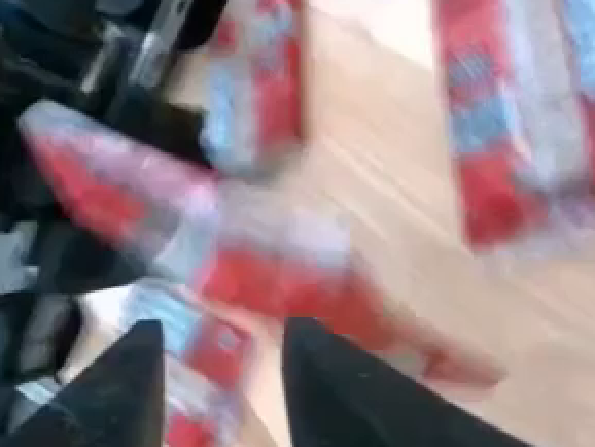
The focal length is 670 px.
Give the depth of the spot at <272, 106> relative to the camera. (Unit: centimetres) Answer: approximately 48 cm
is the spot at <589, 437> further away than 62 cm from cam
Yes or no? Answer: no
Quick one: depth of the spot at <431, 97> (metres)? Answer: approximately 0.39 m
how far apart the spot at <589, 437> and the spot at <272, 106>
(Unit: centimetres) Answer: approximately 28 cm
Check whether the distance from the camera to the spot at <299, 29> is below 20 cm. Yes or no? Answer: no
